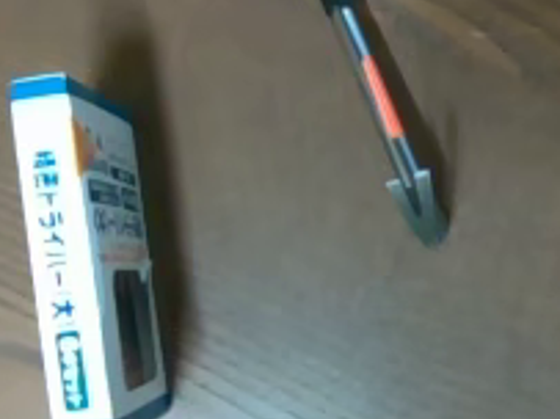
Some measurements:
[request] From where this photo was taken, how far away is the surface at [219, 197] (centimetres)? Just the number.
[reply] 39.4
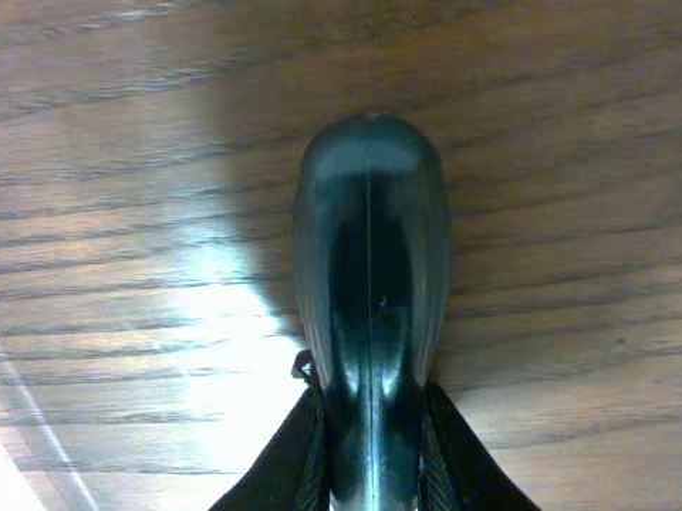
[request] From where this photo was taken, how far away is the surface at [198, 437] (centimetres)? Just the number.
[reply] 10.4
